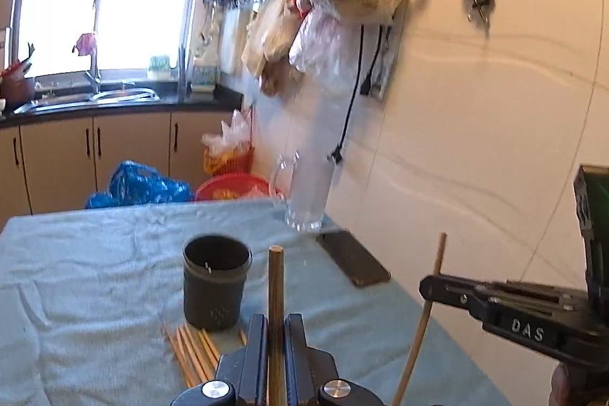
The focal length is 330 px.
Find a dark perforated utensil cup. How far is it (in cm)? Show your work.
Pixel: (218, 262)
Endpoints: (217, 235), (217, 330)
Size in the image = 330 - 235 = 95 px
Real size: about 12.1 cm
Distance from the camera = focal length * real size / size in the image = 330 * 12.1 / 95 = 42.0 cm
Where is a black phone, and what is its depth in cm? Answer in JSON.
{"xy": [346, 250], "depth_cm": 61.7}
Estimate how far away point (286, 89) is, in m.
1.102
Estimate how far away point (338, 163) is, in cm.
87.6
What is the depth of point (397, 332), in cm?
45.2
